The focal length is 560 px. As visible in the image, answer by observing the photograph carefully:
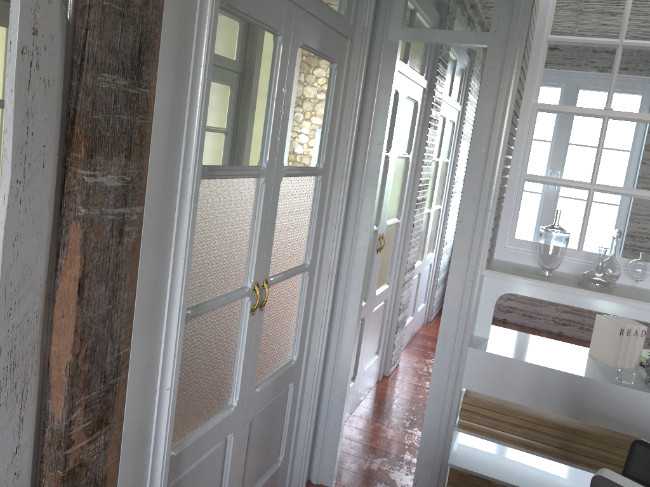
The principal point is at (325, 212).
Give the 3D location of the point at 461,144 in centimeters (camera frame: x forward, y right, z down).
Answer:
(545, 132, -66)

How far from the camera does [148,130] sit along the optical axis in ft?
4.02

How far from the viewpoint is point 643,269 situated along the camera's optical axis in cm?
236

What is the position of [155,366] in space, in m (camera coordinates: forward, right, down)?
(1.41, -0.42, 0.39)

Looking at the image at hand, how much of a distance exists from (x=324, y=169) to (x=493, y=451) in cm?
157

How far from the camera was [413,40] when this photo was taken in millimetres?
2432

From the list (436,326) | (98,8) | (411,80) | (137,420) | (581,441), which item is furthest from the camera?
(436,326)

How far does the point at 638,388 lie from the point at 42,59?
2.35 metres

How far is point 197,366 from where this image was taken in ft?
5.61

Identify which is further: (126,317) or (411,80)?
(411,80)

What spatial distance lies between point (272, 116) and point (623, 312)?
170 cm

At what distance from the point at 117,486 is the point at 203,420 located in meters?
0.47

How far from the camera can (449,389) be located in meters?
2.46

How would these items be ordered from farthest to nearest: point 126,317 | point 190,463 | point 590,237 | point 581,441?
point 590,237 > point 581,441 > point 190,463 > point 126,317

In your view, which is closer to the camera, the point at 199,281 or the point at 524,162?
the point at 199,281

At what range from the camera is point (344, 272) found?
102 inches

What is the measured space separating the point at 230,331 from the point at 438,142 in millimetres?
3225

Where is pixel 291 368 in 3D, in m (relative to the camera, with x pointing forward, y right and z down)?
(2.41, -0.14, 0.67)

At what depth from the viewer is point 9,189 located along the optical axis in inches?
38.7

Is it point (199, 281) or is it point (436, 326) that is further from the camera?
point (436, 326)

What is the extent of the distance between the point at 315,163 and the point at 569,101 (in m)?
1.21

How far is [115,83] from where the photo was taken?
3.65 ft

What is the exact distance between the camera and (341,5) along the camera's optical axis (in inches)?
88.9
